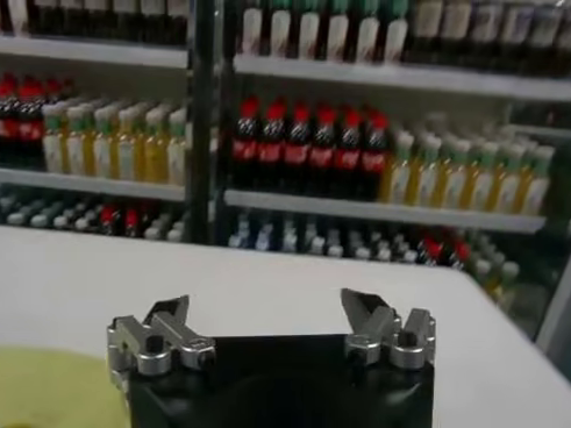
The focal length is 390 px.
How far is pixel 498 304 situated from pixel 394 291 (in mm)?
793

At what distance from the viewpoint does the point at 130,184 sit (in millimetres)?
1068

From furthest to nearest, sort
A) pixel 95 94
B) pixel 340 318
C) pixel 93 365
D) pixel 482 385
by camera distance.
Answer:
1. pixel 95 94
2. pixel 340 318
3. pixel 482 385
4. pixel 93 365

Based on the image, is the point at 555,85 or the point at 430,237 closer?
the point at 555,85

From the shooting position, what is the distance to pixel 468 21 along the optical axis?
979mm

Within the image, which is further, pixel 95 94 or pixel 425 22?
pixel 95 94

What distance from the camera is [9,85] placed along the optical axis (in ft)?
3.469

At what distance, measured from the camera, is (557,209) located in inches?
42.02

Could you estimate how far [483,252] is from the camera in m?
1.236

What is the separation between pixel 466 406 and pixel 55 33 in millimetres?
1205

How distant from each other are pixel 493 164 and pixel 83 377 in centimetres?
108.4

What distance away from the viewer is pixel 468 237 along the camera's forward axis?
4.208ft

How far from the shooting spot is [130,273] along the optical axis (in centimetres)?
50.3

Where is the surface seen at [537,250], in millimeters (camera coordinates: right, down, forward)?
(712, 104, 1134)

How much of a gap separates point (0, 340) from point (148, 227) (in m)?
0.838

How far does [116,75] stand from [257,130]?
1.973ft

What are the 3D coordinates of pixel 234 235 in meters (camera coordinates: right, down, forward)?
(-0.160, 0.066, 1.183)

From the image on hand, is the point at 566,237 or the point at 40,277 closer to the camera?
the point at 40,277

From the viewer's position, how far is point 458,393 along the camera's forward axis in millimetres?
377

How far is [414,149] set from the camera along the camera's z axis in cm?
109.0

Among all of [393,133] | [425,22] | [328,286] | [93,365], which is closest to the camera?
[93,365]

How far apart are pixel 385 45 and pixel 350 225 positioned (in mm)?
568

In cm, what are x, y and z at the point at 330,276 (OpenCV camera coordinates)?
(6.4, 8.9, 55.8)
